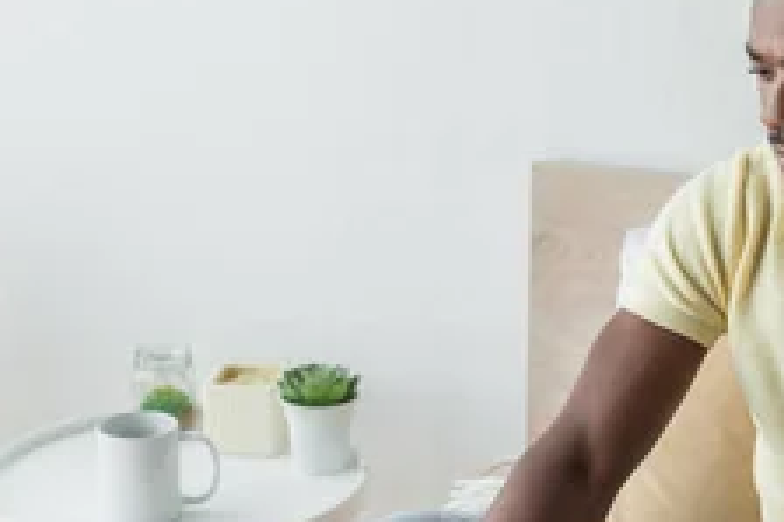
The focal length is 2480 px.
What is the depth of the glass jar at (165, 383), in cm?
261.5
